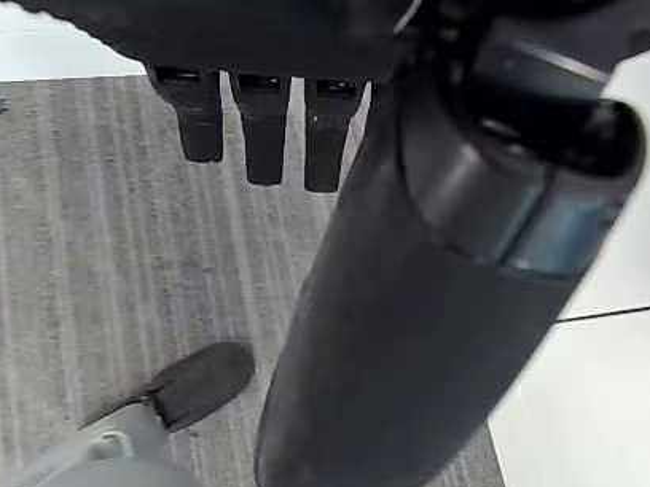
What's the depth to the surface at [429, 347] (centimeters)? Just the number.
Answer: 6.4
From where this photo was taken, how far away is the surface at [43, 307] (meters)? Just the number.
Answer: 0.605
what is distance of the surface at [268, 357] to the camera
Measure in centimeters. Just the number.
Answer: 63.3
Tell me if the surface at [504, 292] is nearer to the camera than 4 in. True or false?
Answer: True.
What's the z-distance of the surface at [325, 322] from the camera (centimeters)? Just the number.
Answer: 7.3
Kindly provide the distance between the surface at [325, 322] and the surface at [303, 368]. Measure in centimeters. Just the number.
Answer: 1.3
